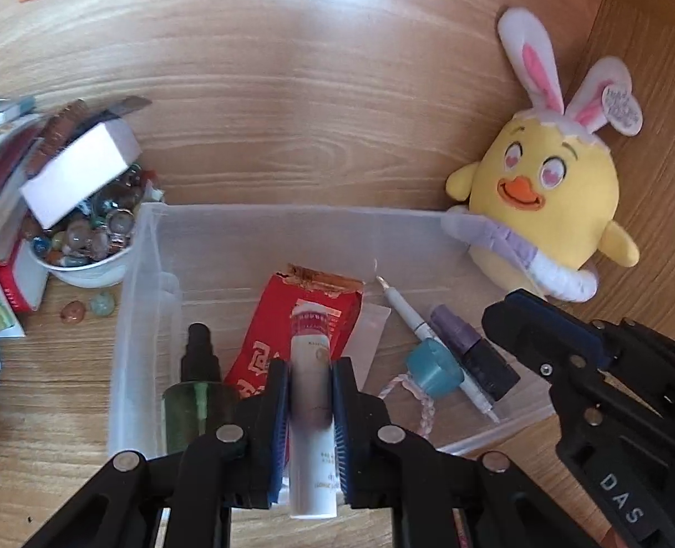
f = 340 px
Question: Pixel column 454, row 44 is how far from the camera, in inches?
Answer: It's about 9.5 in away.

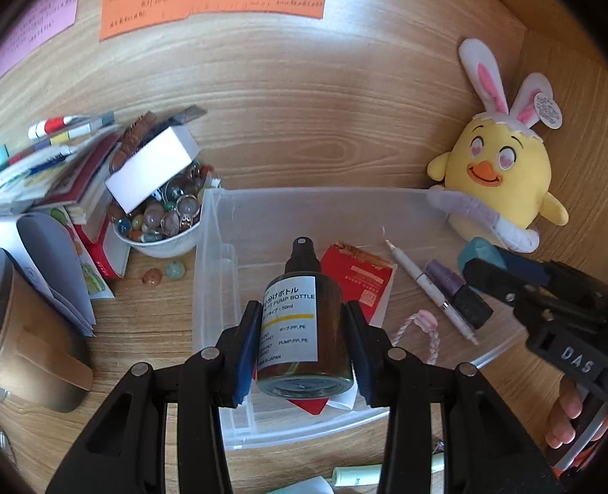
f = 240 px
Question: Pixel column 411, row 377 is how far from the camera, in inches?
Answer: It's about 2.5 in away.

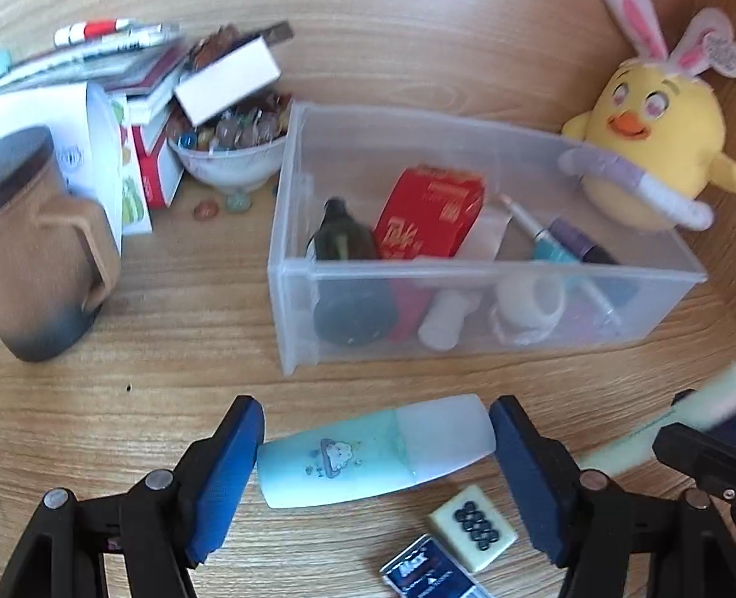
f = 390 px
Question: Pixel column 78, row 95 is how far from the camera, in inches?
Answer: It's about 5.6 in away.

